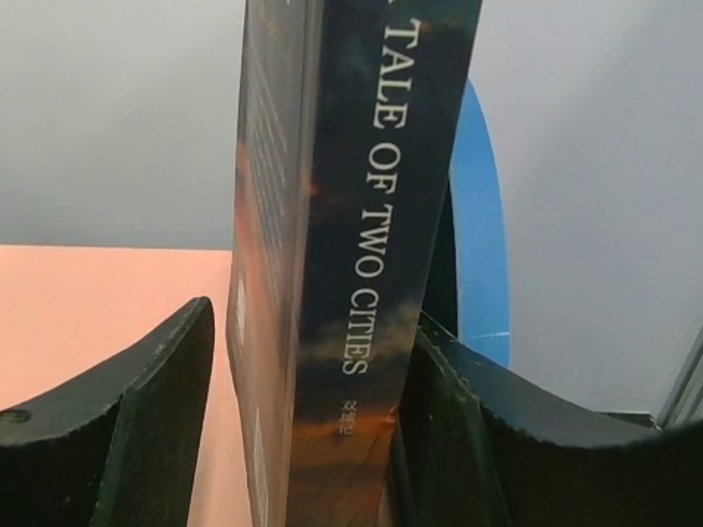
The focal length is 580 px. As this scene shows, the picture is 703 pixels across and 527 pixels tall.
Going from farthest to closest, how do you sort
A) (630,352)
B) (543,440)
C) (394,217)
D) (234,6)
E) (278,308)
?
(630,352), (234,6), (278,308), (394,217), (543,440)

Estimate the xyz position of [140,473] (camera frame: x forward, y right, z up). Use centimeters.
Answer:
(8.6, -3.2, -3.2)

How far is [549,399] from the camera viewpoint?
89 mm

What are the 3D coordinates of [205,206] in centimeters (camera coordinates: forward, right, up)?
(58.4, -15.2, 5.9)

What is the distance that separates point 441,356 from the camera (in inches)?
4.20

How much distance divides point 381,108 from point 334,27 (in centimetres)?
1.3

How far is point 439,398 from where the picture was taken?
0.331 feet

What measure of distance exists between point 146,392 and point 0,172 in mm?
568

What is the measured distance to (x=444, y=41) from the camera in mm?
76

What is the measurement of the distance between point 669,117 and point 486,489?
606 millimetres

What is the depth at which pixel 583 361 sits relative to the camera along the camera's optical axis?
0.755 meters

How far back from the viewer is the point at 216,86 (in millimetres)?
518

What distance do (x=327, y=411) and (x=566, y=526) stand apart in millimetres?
56

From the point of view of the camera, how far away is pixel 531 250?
0.654m

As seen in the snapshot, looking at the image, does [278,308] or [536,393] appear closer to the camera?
[536,393]

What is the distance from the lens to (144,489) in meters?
0.088

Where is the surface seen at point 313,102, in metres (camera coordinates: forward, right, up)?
(0.078, -0.005, 0.022)

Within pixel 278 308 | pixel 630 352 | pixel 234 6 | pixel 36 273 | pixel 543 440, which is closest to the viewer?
pixel 543 440

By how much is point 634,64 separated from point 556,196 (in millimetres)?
145

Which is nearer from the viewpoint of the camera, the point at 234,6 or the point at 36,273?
the point at 36,273

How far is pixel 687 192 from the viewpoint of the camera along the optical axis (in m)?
0.626

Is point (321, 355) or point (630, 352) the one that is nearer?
point (321, 355)

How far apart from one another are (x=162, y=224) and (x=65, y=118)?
140 mm
